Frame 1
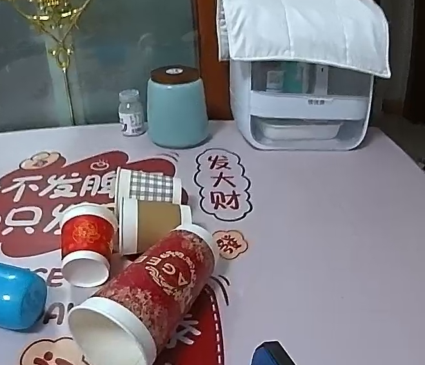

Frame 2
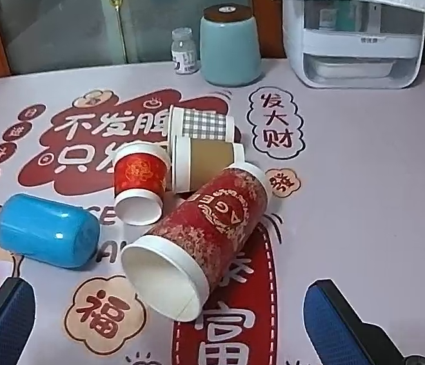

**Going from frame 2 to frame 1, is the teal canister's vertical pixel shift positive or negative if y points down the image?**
positive

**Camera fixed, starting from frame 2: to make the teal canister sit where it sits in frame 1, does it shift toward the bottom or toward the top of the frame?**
toward the bottom

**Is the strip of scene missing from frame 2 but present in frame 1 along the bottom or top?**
top

